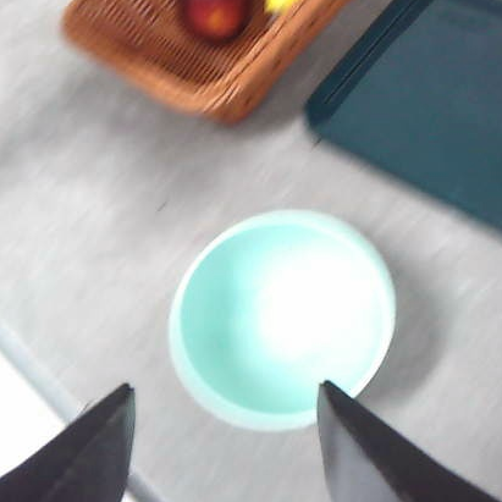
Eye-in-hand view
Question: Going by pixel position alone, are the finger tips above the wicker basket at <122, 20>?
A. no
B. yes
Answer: A

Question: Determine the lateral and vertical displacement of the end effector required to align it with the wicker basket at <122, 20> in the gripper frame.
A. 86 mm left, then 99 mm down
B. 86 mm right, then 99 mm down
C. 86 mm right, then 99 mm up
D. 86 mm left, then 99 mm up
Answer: D

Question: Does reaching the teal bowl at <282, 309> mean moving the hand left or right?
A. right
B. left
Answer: A

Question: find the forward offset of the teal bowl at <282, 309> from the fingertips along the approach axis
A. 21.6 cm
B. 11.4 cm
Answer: A

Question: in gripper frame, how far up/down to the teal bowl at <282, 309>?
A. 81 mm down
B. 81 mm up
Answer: A

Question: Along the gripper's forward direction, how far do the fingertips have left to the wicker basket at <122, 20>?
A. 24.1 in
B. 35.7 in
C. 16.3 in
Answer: C

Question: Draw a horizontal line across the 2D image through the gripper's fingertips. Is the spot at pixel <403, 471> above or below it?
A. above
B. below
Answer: B

